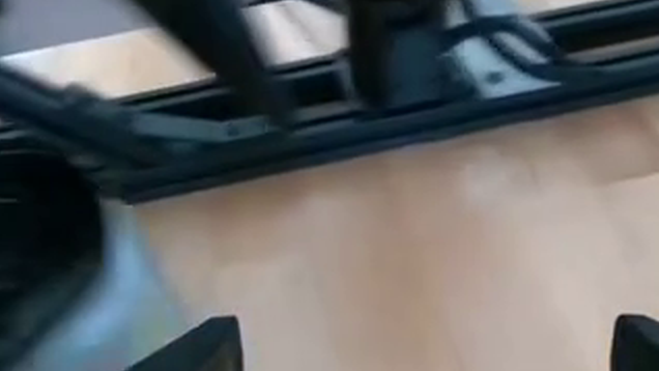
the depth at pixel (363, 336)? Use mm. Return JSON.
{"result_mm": 278}

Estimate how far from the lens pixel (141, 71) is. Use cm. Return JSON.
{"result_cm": 45}

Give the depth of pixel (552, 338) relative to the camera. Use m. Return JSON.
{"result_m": 0.26}

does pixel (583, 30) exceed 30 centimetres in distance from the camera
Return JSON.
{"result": true}

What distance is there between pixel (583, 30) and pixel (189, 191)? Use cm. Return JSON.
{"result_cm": 25}

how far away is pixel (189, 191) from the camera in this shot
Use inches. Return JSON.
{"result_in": 14}

